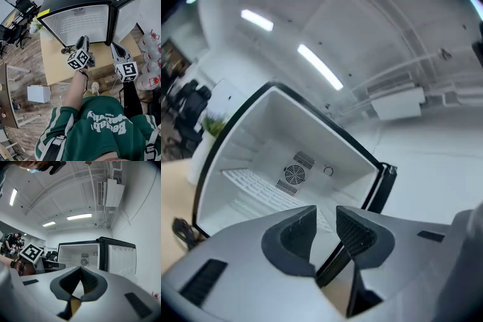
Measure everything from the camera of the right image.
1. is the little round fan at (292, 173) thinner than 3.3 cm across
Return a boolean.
false
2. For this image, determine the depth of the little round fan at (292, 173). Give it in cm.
Somewhere near 37.6 cm.
